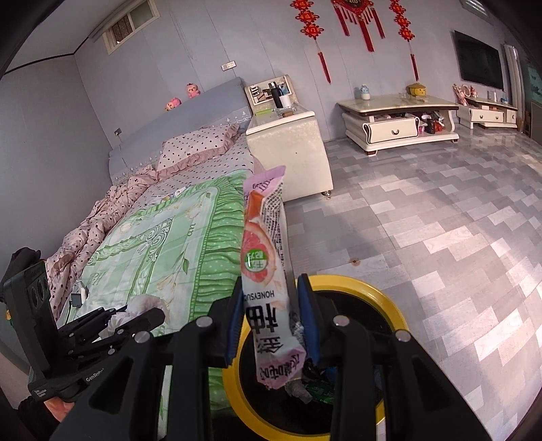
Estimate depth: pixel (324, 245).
3.6 ft.
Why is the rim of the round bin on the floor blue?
The rim is yellow, not blue.
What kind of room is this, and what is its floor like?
It is a bedroom with a grey, wood-look patterned floor.
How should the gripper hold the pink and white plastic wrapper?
Pinch it gently but firmly.
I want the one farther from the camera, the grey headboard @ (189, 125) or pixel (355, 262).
The grey headboard @ (189, 125).
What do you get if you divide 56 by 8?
Dividing 56 by 8 gives 7.
